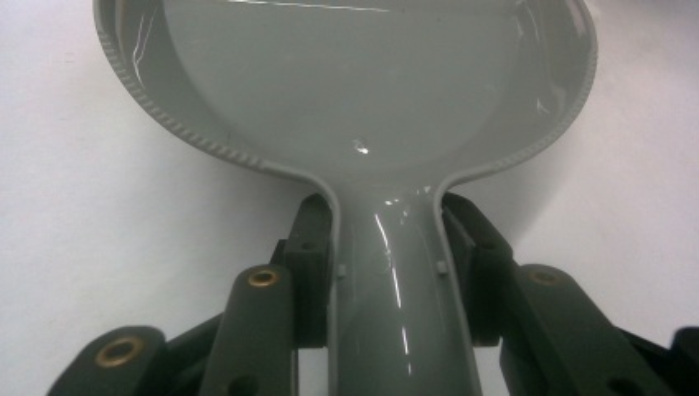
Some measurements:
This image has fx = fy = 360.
Along the camera's viewing axis, point (599, 174) is 17.2 cm out.
In camera coordinates, point (289, 291) has a depth of 6.5 cm.
Point (28, 198) lies at roughly 15.2 cm from the camera.
Of the pair point (515, 365) and point (259, 231), the one farther out is point (259, 231).
